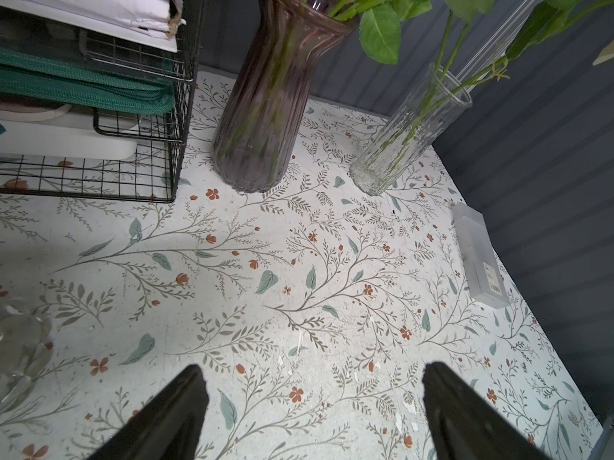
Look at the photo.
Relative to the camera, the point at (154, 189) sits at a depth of 0.30 m.
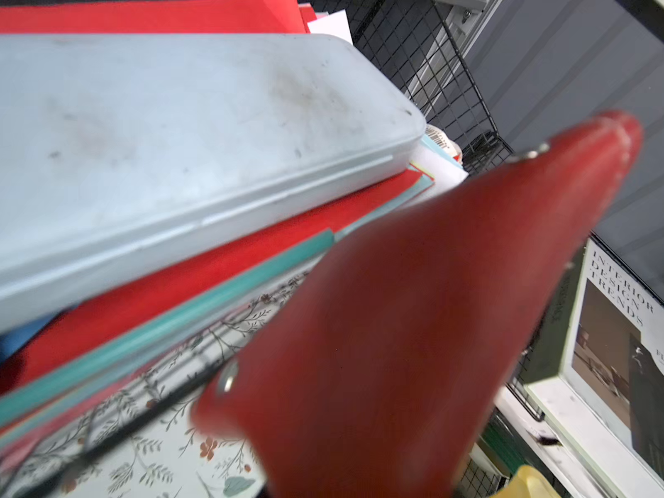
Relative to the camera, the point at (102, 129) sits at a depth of 0.08 m.
